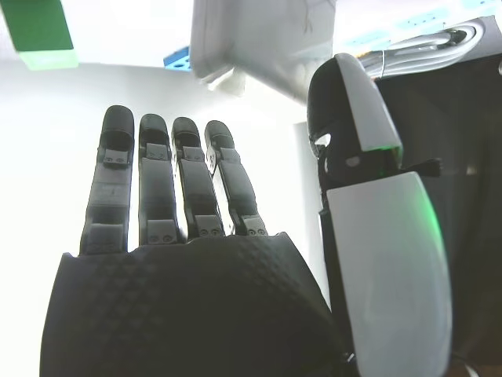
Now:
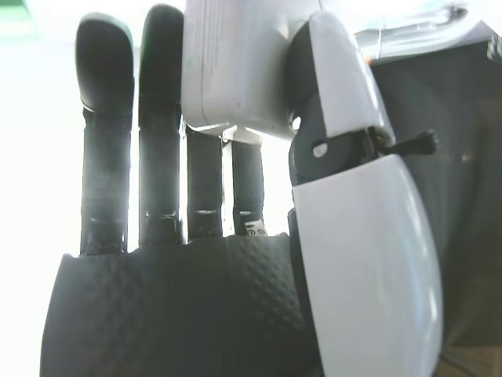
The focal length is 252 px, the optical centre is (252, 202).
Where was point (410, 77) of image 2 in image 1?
[413, 92]
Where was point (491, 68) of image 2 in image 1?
[493, 83]
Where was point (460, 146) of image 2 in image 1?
[464, 159]
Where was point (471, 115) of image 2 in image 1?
[474, 128]
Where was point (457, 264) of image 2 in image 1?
[464, 276]
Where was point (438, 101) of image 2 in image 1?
[441, 115]
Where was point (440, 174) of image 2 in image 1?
[445, 187]
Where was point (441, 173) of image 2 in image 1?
[445, 185]
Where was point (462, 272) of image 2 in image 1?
[469, 284]
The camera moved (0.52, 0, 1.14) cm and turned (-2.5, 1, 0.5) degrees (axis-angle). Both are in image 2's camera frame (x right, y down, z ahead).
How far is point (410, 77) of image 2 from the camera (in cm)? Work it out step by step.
Same point in image 1: (413, 92)
Lens distortion: too large to triangulate
Estimated depth ≈ 60.5 cm
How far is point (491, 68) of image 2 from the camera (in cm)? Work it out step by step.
Same point in image 1: (493, 83)
Lens distortion: too large to triangulate
Estimated depth ≈ 53.0 cm
